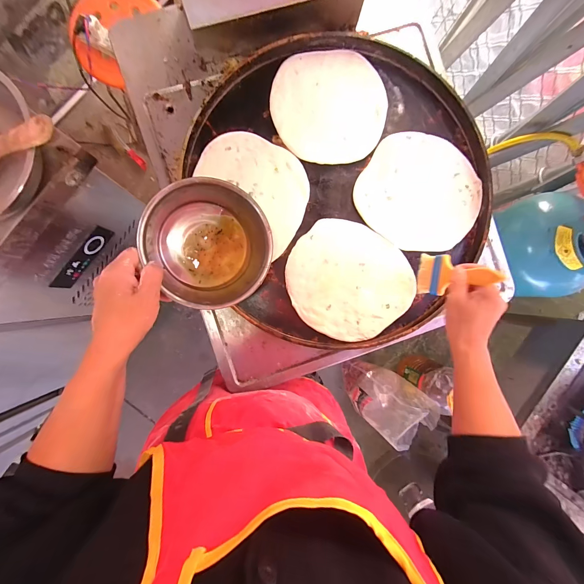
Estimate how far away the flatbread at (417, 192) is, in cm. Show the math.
Endpoints: (353, 191), (482, 191)
Real span ~ 25.0 cm
Span in the image = 482 - 353 = 129 px
Focal length ~ 280 px
Distance = focal length * real span / span in the image = 280 * 25.0 / 129 = 54.3 cm
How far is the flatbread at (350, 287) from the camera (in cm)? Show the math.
Endpoints: (285, 282), (416, 282)
Real span ~ 24.8 cm
Span in the image = 416 - 285 = 131 px
Distance = focal length * real span / span in the image = 280 * 24.8 / 131 = 53.0 cm
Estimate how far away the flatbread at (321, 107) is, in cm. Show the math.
Endpoints: (269, 107), (388, 107)
Real span ~ 22.6 cm
Span in the image = 388 - 269 = 119 px
Distance = focal length * real span / span in the image = 280 * 22.6 / 119 = 53.2 cm
